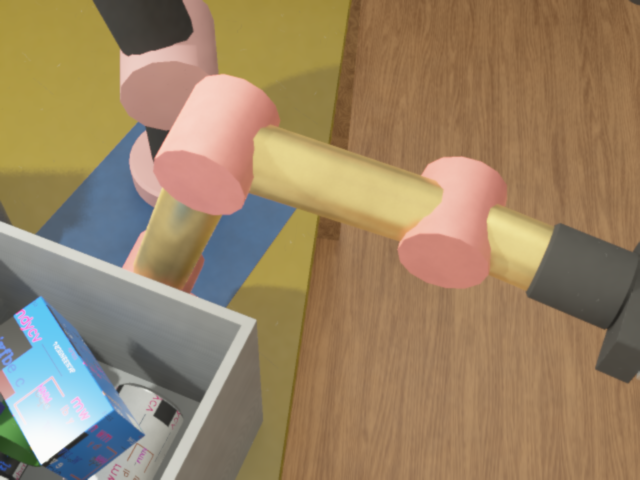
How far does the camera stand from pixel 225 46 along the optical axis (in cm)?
117.8

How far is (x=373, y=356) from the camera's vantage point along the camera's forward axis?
1.912 m

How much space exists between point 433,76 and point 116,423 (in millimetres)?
1902

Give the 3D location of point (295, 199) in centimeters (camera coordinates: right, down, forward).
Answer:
(-1.8, -2.9, 60.6)

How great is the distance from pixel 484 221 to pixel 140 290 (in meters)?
0.295

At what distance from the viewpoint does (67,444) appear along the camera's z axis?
660 millimetres

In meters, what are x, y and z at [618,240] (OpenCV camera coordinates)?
(0.754, 0.001, 2.113)

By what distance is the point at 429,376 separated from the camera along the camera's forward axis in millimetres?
1888

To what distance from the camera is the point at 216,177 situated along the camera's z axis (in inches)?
22.69

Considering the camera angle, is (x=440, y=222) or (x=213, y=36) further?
(x=213, y=36)

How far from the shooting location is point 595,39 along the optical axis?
2520 millimetres

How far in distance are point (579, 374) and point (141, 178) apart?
4.159 feet

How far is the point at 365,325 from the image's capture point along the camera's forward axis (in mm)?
1955

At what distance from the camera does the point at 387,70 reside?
2.420 metres

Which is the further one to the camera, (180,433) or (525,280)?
(180,433)

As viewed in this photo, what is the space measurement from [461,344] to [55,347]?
53.45 inches

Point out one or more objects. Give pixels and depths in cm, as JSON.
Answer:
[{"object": "box", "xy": [61, 394], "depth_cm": 68.2}]

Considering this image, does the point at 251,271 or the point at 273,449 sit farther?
the point at 251,271
